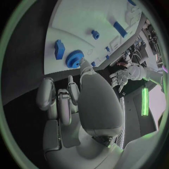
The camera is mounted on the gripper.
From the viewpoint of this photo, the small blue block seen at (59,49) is six centimetres away.
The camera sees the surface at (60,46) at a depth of seven centimetres.
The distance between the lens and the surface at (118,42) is seventeen centimetres.
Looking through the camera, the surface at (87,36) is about nine centimetres away.
